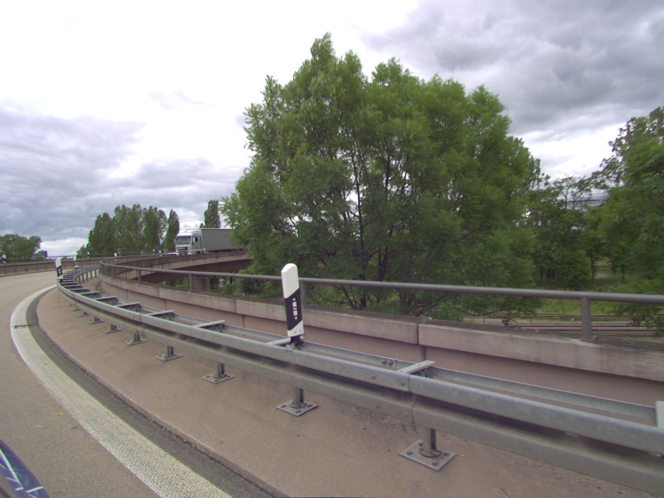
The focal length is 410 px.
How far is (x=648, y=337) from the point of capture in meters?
19.6

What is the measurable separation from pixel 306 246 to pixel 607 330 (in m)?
19.1

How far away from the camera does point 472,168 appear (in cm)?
837

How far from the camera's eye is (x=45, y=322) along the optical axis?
8.74m

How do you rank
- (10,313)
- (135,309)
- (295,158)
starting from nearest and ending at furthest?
(295,158) → (135,309) → (10,313)

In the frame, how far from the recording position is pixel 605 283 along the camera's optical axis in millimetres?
2891

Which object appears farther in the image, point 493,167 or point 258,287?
point 258,287

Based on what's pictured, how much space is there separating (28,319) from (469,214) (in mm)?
9976

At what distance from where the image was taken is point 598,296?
2.89m

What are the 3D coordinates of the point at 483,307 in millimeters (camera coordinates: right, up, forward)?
(2675, -1001, 7349)

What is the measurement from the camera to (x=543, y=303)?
29.6ft

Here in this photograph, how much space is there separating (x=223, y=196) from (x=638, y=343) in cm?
1947

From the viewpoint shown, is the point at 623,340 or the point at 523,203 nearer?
the point at 523,203

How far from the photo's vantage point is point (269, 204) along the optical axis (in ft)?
23.1

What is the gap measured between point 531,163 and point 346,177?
4.96m

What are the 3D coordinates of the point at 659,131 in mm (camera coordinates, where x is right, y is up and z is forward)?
(6177, 2154, 7846)

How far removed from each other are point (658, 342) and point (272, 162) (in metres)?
19.6

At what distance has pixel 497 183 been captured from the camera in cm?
816

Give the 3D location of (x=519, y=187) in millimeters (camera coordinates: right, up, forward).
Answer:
(3930, 1259, 8717)

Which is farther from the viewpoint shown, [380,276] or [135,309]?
[135,309]

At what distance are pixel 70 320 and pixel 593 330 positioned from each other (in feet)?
70.4

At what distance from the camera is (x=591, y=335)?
68.9ft

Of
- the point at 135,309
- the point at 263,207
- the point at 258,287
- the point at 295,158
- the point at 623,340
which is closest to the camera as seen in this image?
the point at 295,158
